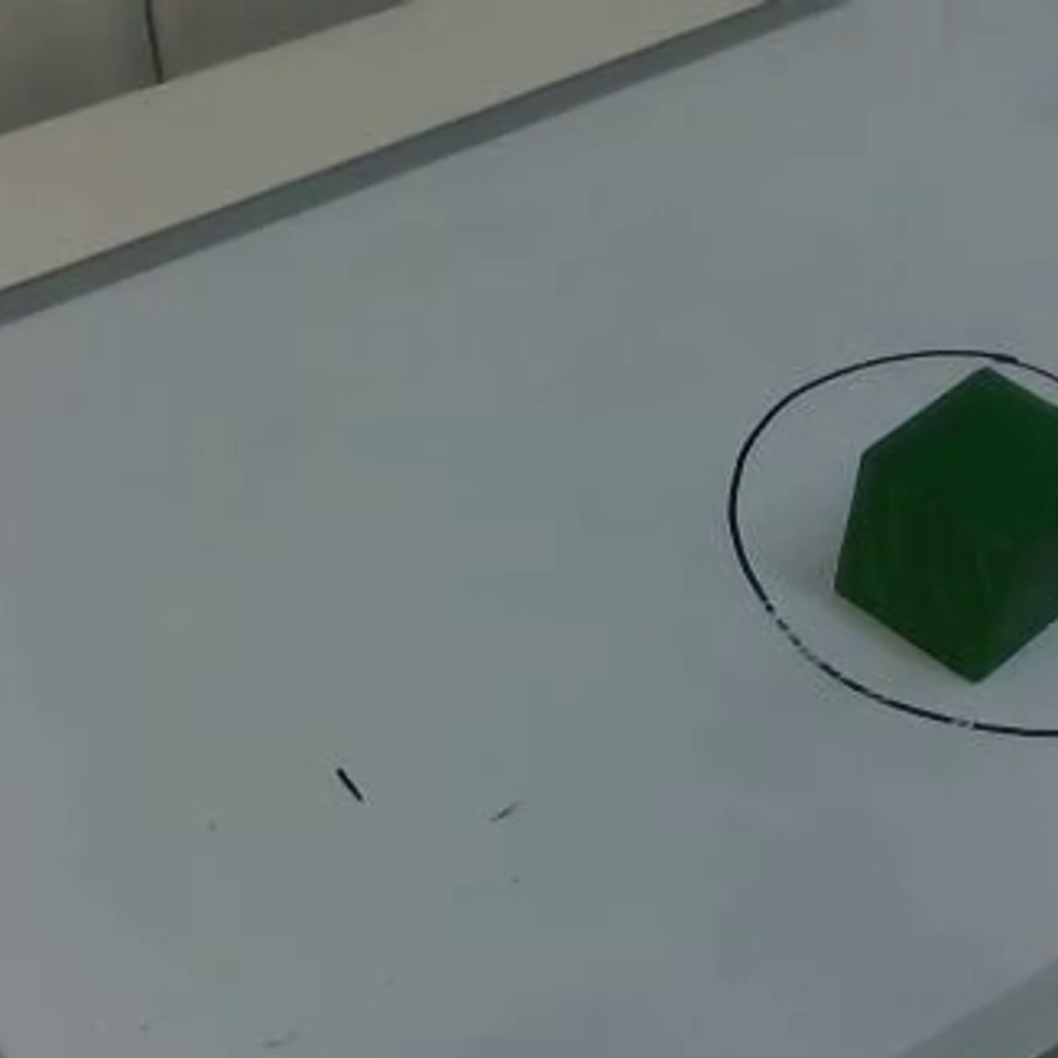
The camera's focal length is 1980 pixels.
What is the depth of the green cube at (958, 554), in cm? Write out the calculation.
Actual span ≈ 6.7 cm
Opposite edges: (908, 640), (1046, 404)
Span in the image = √((1046 - 908)² + (640 - 404)²) = 273 px
Distance = focal length × actual span / span in the image = 1980 × 6.7 / 273 = 48.6 cm
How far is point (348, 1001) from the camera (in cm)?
45.5
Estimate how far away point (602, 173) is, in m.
0.670
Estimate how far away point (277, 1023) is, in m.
0.451
